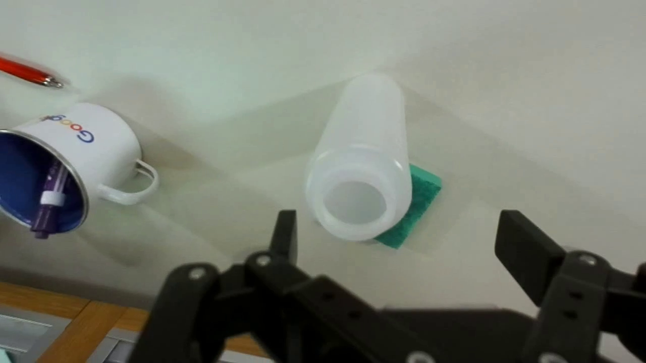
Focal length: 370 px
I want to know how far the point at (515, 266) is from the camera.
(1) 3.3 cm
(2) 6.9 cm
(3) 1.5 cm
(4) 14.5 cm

4

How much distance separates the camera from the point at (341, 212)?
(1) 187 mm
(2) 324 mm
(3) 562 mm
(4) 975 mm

1

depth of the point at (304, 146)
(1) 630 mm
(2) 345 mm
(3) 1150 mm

2

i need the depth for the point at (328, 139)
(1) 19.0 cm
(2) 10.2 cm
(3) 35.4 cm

1

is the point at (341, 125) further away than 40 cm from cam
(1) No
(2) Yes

1

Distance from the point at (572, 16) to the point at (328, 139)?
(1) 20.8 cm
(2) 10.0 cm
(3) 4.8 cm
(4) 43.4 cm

1

